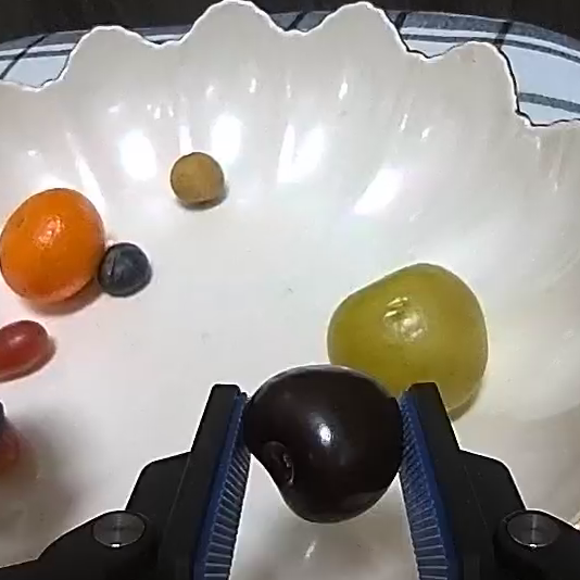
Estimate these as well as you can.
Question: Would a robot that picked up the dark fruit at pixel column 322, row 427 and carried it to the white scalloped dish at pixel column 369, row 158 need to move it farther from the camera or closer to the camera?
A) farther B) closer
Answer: A

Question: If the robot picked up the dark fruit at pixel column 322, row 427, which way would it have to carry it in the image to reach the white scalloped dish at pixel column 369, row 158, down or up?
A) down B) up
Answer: B

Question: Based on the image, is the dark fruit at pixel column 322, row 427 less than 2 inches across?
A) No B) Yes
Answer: B

